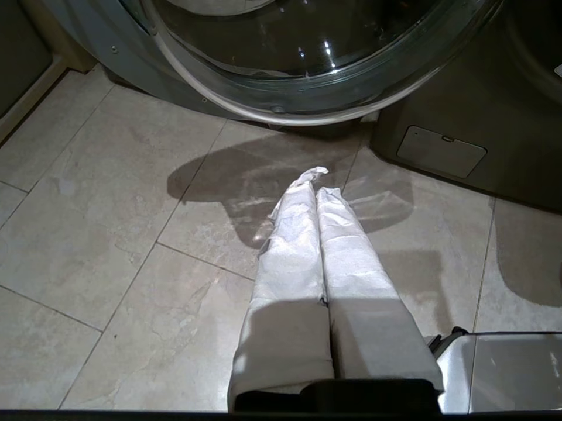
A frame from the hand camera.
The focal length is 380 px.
What's the depth of point (x=22, y=372) in this frame?
(A) 34.4 centimetres
(B) 70.3 centimetres
(C) 143.5 centimetres
(D) 16.9 centimetres
B
Now find how far point (x=31, y=335) is from point (x=22, y=372).
(A) 11.7 centimetres
(B) 3.9 centimetres
(C) 6.8 centimetres
(D) 2.3 centimetres
C
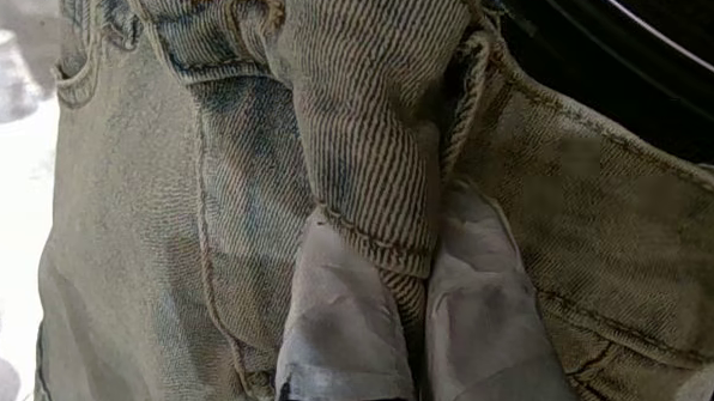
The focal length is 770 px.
What's the depth of point (x=567, y=66) in this frame?
(A) 17.4 centimetres
(B) 30.7 centimetres
B
Now find how far point (x=204, y=339) is from point (x=174, y=309).
1.0 centimetres
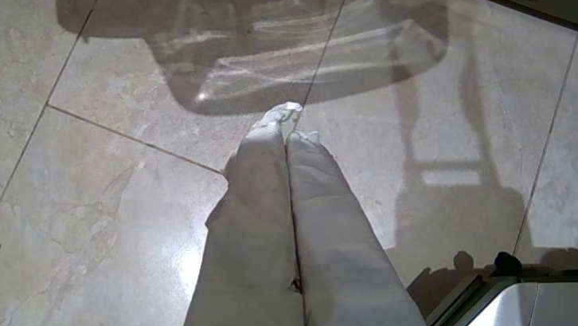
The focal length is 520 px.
What's the depth of point (x=239, y=58) in this frame?
(A) 311.4 centimetres
(B) 151.7 centimetres
(C) 639.3 centimetres
(D) 73.9 centimetres
D
Now find how far point (x=239, y=58) is from point (x=520, y=291).
(A) 221.4 centimetres
(B) 21.3 centimetres
(C) 101.4 centimetres
(D) 46.4 centimetres
D
